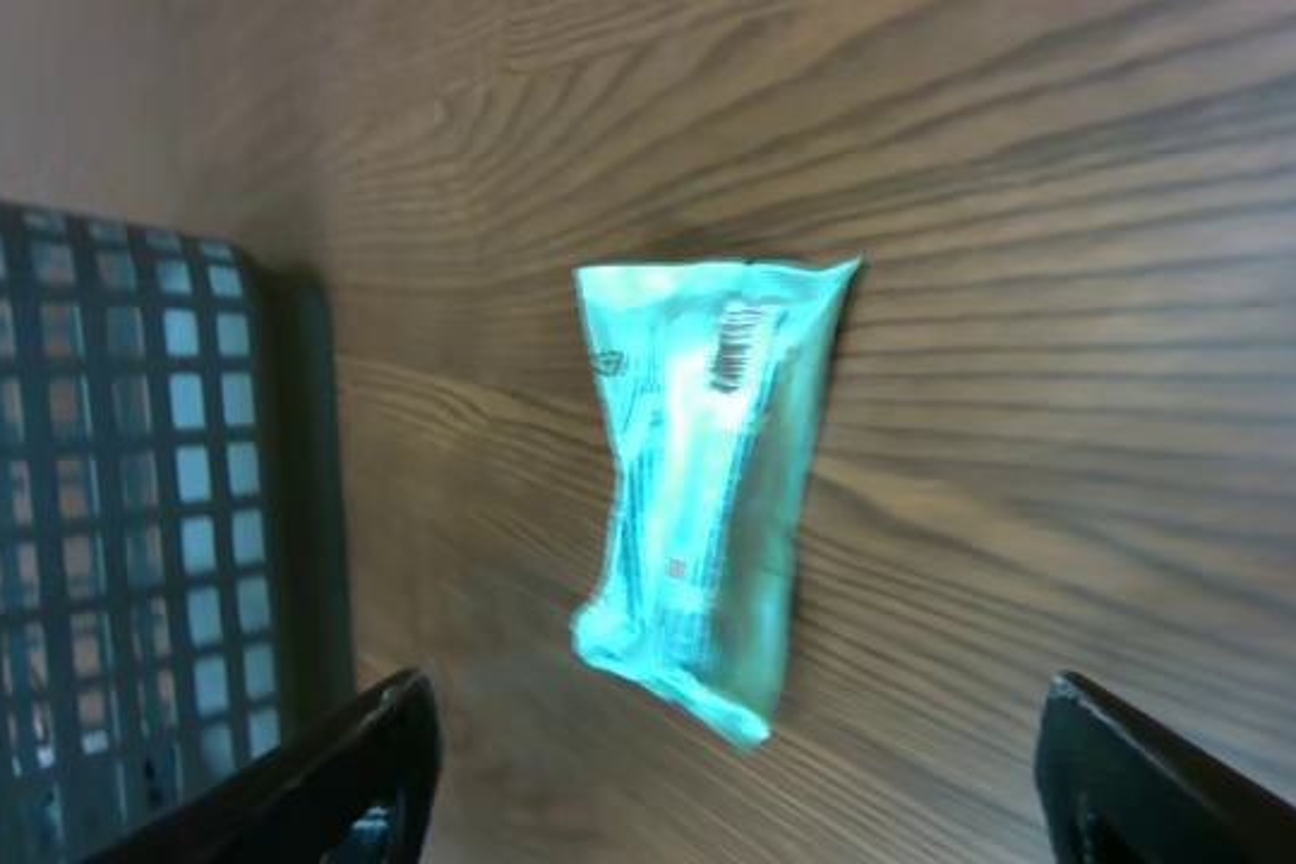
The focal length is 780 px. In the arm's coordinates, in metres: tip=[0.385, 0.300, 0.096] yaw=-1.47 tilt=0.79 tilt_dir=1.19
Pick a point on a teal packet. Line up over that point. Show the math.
Teal packet: pixel (711, 332)
Going straight down, the gripper lands at: (1050, 555)
Error right in the picture ≈ -0.079 m
Error up in the picture ≈ 0.049 m
Picture right, in the arm's axes = (cos(yaw), sin(yaw)) = (cos(-1.47), sin(-1.47)) = (0.101, -0.995)
Picture up, in the arm's axes = (-sin(yaw), cos(yaw)) = (0.995, 0.101)
Move = error right × picture right + error up × picture up = -0.079 × (0.101, -0.995) + 0.049 × (0.995, 0.101) = (0.041, 0.084) m
Target = tip + move = (0.385, 0.300) + (0.041, 0.084) = (0.426, 0.384) m
Length of the move = √(0.041² + 0.084²) = 0.093 m
Lined up before the move (within 0.02 m)? 0.093 ≥ 0.02, so no
